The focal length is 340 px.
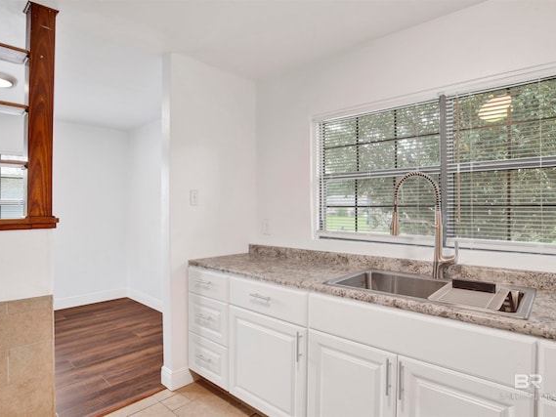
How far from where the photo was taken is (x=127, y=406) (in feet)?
6.90

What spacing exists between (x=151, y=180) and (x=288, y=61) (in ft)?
7.94

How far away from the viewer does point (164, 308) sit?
2.39 m

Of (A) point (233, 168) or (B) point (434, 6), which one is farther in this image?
(A) point (233, 168)

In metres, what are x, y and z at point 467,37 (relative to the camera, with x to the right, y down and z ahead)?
(1.02, -0.92, 1.86)

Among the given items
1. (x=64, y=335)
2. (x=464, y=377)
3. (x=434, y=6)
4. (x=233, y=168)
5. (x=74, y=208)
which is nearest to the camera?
(x=464, y=377)

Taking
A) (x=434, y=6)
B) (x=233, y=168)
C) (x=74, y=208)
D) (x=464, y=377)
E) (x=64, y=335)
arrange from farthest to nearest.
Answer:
(x=74, y=208) > (x=64, y=335) > (x=233, y=168) > (x=434, y=6) > (x=464, y=377)

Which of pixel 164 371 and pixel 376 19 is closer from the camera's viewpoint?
pixel 376 19

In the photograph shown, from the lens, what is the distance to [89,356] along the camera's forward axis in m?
2.80

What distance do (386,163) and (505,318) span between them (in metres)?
1.22

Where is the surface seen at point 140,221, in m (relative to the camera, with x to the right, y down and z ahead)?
(-1.80, 0.16, 4.36)

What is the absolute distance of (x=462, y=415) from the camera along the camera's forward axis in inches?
50.7

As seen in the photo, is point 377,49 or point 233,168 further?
point 233,168

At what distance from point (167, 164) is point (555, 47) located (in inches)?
88.0

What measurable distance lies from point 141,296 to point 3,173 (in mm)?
2116

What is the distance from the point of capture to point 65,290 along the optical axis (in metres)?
4.08

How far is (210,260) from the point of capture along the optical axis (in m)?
2.44

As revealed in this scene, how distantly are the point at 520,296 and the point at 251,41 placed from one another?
206 centimetres

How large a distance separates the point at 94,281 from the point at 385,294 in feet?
13.3

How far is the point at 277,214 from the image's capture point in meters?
2.74

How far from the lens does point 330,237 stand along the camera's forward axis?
2.47 meters

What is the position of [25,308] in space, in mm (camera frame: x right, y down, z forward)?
(-1268, 501, 1662)

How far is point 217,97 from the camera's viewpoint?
2.63 m
